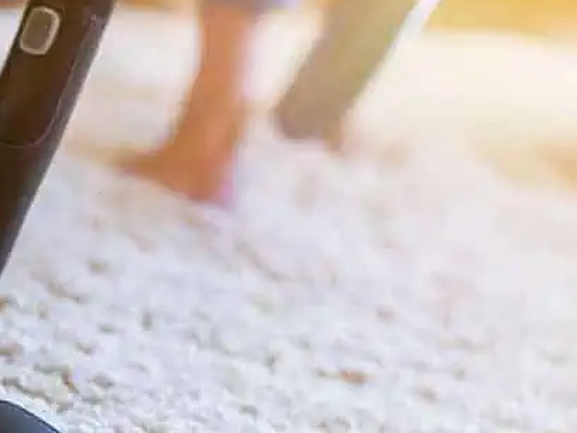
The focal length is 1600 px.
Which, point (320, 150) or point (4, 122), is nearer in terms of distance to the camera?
point (4, 122)

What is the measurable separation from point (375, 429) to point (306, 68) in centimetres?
32

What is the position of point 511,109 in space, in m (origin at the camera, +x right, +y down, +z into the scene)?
(0.24, -0.11, 1.72)

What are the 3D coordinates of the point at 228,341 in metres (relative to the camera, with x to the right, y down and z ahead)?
(-0.03, 0.07, 0.89)

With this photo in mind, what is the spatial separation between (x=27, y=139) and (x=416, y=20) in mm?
367

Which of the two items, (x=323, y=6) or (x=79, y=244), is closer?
(x=79, y=244)

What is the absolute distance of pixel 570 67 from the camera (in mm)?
2098

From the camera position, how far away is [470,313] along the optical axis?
1.04m

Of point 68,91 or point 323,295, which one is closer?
point 68,91

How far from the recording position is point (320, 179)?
1.29 metres

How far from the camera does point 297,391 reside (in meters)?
0.84

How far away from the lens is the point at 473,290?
109 centimetres

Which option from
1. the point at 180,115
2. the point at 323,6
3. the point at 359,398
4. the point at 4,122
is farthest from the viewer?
the point at 323,6

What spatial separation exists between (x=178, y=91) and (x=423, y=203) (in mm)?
318

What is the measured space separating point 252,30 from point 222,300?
0.31 metres

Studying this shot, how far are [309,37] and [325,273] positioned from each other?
885mm

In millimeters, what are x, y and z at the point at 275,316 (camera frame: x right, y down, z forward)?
(-8, 59, 952)

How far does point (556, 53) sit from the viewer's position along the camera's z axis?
2.17m

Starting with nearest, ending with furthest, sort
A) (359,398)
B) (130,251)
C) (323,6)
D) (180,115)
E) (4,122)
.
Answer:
(4,122), (359,398), (130,251), (180,115), (323,6)

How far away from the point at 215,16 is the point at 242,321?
0.35 metres

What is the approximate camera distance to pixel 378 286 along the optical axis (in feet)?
3.45

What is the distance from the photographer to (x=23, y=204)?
711mm

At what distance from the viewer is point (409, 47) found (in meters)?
1.90
